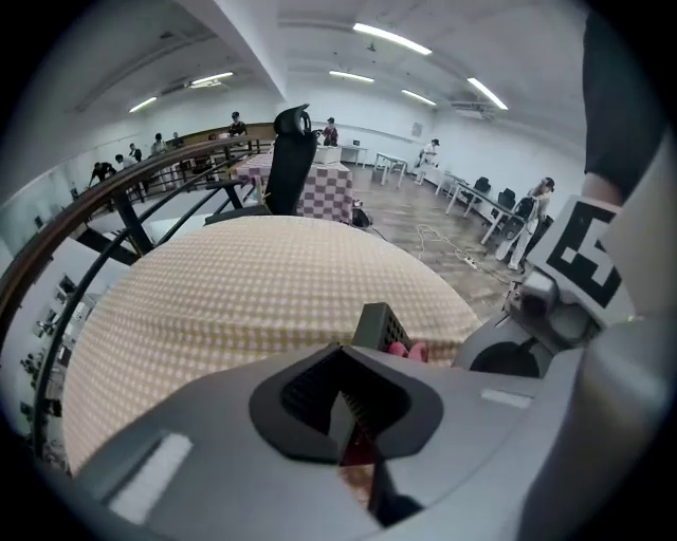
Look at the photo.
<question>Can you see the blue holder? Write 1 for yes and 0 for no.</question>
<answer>0</answer>
<question>At what distance from the camera does the spot at (358, 244) appear? A rough figure will do.</question>
<answer>Around 0.5 meters.</answer>
<question>Is the separation between the spot at (371, 342) and the camera under 0.06 meters? Write 1 for yes and 0 for no.</question>
<answer>0</answer>
